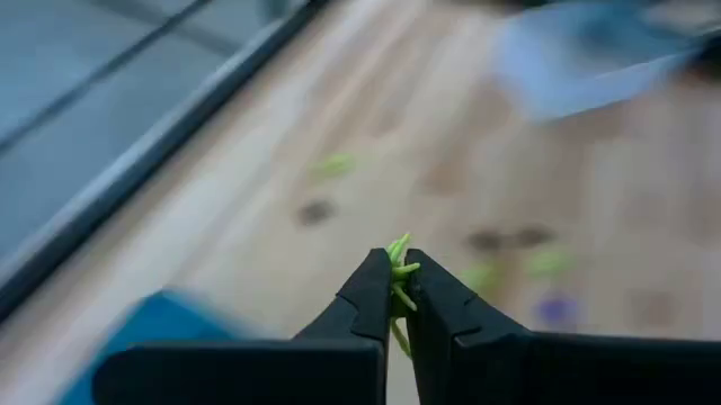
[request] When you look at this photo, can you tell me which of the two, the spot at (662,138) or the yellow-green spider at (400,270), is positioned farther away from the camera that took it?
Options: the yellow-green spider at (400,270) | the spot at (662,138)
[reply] the spot at (662,138)
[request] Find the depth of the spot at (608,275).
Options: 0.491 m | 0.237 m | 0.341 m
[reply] 0.341 m
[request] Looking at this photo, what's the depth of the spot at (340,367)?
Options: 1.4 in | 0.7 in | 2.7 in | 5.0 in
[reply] 1.4 in
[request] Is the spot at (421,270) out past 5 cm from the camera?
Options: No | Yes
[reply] Yes
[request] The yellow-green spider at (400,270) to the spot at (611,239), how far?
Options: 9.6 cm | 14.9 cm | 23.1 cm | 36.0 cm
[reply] 36.0 cm
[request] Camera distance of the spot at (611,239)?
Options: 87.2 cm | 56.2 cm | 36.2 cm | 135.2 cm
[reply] 36.2 cm
